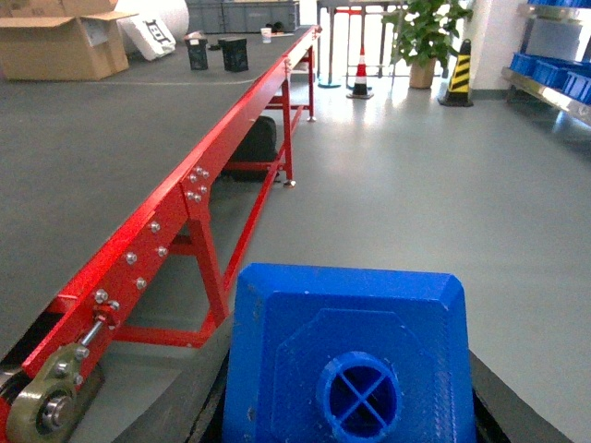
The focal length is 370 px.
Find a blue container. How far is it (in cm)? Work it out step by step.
Location: (347, 355)
Edges: (231, 353), (467, 353)
Size in pixels = 467 - 231 = 236 px
Actual size: about 4.3 cm
Depth = focal length * actual size / size in pixels = 370 * 4.3 / 236 = 6.7 cm
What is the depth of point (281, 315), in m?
0.064
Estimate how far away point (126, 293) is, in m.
0.591
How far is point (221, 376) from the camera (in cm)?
7.0
